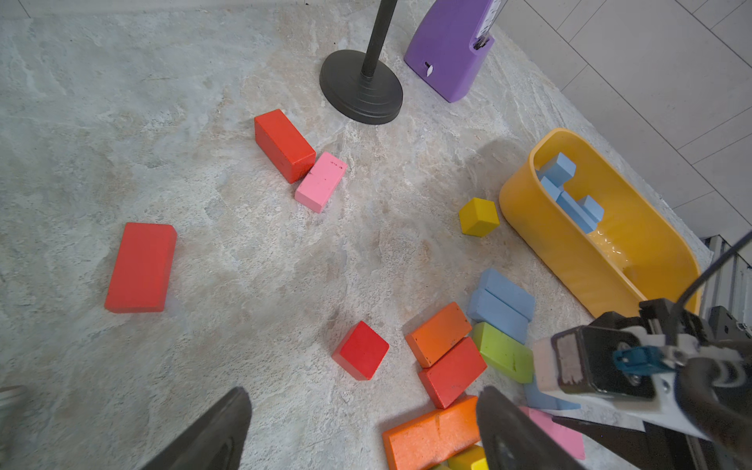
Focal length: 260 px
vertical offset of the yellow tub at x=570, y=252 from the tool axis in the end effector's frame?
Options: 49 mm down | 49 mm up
49 mm down
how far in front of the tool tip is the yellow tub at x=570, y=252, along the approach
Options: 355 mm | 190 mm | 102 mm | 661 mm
190 mm
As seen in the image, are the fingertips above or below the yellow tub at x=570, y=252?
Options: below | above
below
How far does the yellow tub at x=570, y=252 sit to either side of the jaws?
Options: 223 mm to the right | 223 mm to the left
223 mm to the right
